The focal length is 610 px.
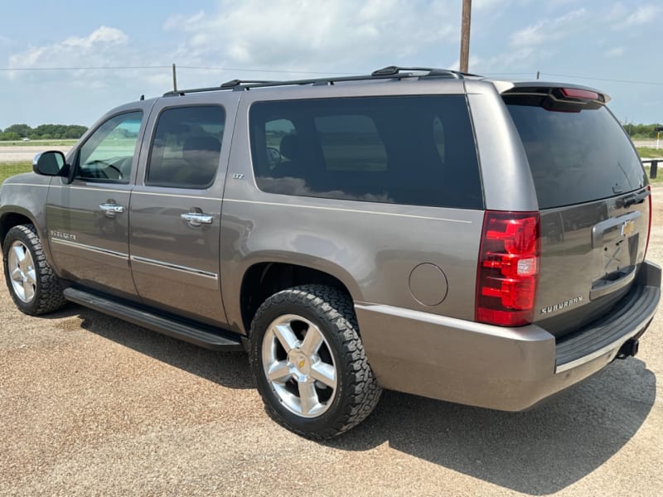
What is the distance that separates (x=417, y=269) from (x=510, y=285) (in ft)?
1.38

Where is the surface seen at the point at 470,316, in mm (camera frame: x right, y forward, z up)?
(605, 2652, -294)

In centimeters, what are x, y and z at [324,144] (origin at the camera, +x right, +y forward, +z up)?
(-4, 330, 56)

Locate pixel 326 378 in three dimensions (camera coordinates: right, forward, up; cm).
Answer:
(-2, 318, -68)

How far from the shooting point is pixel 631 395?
152 inches

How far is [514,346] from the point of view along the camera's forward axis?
8.40 feet

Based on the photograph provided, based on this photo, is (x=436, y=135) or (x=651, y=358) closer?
(x=436, y=135)

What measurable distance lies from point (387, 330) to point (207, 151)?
1.72 meters

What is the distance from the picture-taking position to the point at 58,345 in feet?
15.5

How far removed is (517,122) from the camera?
8.95 ft

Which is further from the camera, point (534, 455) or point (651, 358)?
point (651, 358)

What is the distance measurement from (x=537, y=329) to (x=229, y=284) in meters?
1.79

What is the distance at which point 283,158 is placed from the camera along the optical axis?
11.4ft

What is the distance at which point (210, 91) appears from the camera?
404 cm

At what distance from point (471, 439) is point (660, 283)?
1.49 metres

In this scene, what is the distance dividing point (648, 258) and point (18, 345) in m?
7.06

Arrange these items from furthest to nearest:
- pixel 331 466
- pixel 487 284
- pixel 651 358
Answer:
1. pixel 651 358
2. pixel 331 466
3. pixel 487 284

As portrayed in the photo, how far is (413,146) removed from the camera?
114 inches

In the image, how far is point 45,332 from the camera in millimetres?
5035

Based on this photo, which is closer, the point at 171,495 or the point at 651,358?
the point at 171,495

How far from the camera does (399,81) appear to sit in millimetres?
3035

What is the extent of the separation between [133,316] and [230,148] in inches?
56.8

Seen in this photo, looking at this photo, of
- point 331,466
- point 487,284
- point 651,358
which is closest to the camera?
point 487,284
